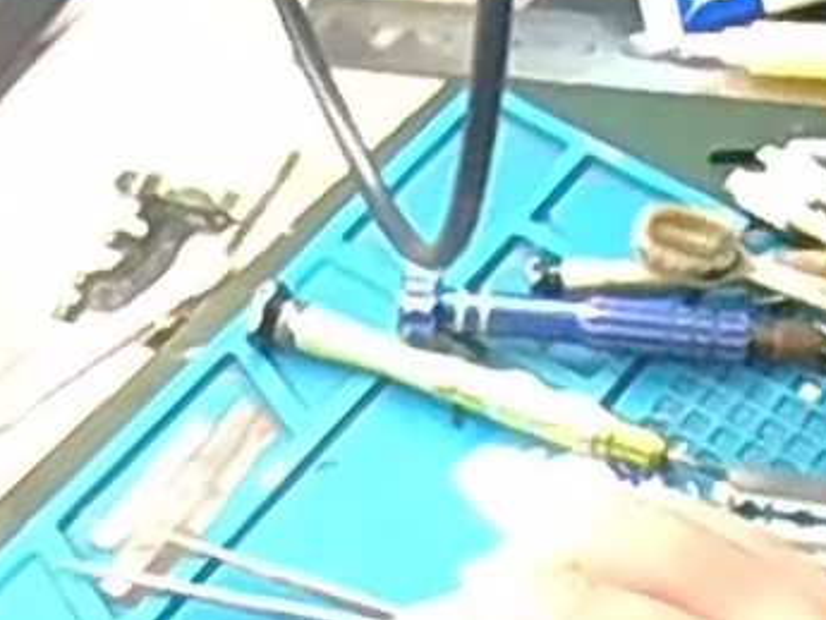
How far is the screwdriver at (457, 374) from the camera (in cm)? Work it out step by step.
Opposite edges: (255, 309), (670, 460)
Real span across the line of sight ≈ 10.5 cm
Span in pixels = √((670 - 255)² + (460 - 309)²) = 442 px
Focal length ≈ 1820 px
Distance = focal length · real span / span in pixels = 1820 · 10.5 / 442 = 43.2 cm
